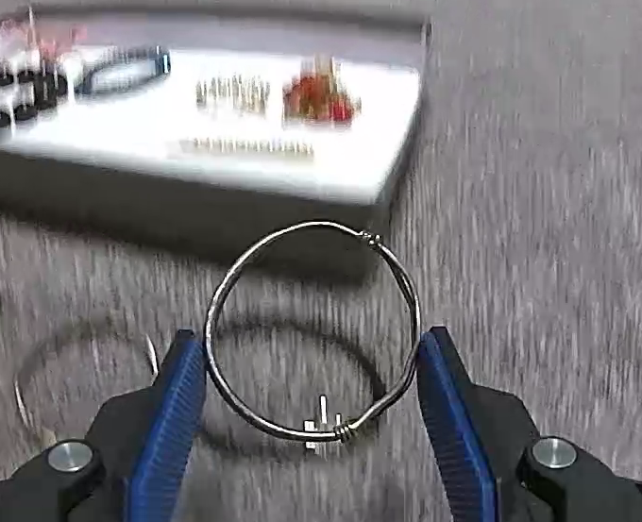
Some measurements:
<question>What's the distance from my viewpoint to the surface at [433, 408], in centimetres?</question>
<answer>10.5 cm.</answer>
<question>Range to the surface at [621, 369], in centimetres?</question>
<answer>16.5 cm.</answer>
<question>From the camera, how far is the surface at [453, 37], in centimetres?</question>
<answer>38.1 cm.</answer>
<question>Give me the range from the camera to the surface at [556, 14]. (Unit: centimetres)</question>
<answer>44.0 cm.</answer>
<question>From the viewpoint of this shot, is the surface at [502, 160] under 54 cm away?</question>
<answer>Yes.</answer>
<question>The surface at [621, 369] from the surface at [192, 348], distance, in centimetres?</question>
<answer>13.2 cm.</answer>
